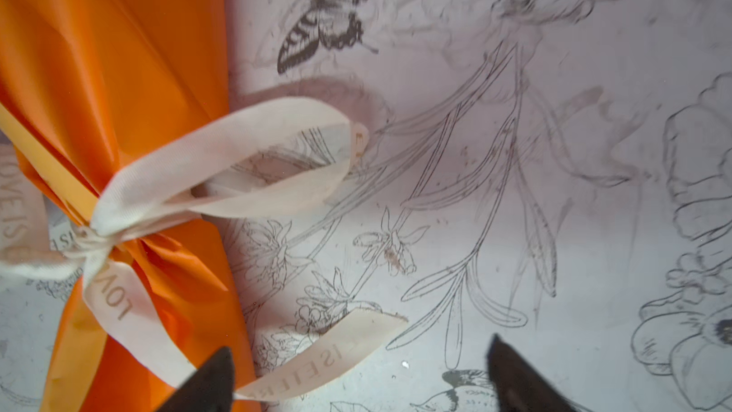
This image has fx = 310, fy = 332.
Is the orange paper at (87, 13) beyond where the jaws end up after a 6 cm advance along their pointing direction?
yes
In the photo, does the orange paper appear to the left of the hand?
yes
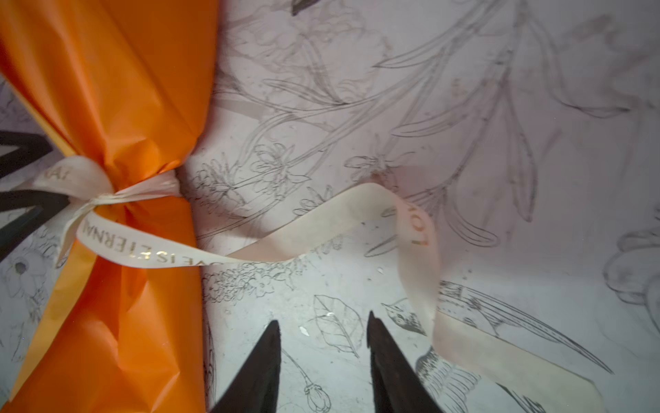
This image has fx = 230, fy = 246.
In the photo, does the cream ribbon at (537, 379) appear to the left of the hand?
no
